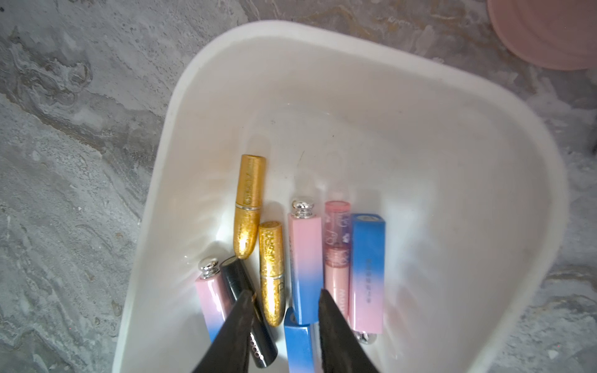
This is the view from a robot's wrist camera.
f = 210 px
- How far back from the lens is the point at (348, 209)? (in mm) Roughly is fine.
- 141 mm
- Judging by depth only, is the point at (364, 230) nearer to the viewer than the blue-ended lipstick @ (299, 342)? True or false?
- True
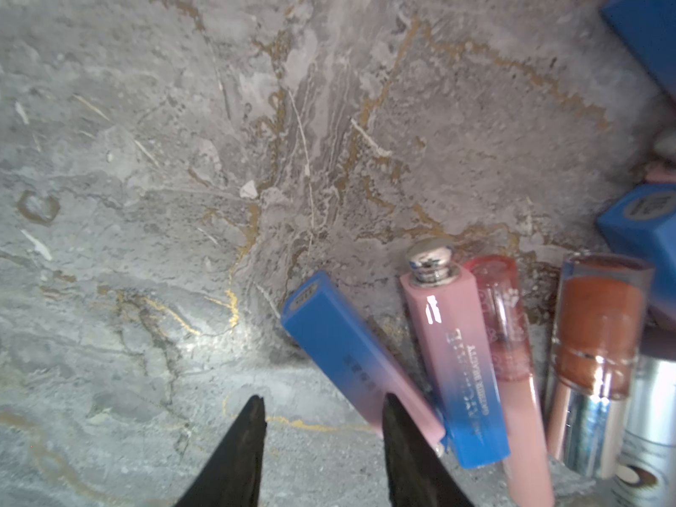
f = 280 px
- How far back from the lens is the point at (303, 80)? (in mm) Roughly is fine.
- 93 mm
